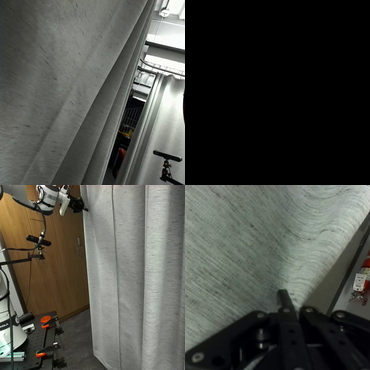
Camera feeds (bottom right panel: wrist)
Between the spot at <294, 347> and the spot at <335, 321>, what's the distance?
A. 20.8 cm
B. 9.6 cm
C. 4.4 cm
C
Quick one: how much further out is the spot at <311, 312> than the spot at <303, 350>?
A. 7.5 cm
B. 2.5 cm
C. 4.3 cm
C
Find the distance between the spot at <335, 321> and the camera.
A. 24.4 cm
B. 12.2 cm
B
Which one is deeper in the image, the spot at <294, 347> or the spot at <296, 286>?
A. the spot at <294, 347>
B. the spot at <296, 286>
B
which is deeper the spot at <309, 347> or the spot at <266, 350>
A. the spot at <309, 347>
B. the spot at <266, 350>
B
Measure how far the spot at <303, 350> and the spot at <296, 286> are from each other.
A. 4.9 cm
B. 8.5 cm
B
